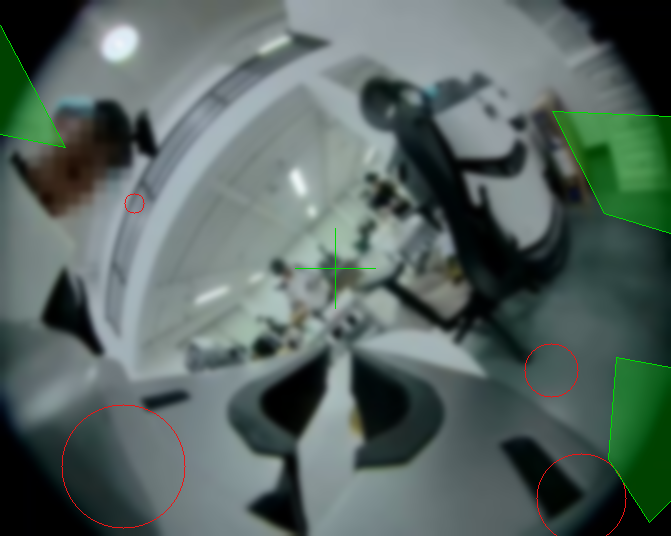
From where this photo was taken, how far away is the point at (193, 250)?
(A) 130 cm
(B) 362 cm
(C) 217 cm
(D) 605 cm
C

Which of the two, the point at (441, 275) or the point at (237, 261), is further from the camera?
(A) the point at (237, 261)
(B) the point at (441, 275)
A

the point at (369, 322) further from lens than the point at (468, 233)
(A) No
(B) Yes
B

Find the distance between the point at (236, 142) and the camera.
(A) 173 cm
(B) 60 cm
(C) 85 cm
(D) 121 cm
D

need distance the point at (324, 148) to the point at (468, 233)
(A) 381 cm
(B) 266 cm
A

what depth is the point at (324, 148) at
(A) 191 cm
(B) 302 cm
B

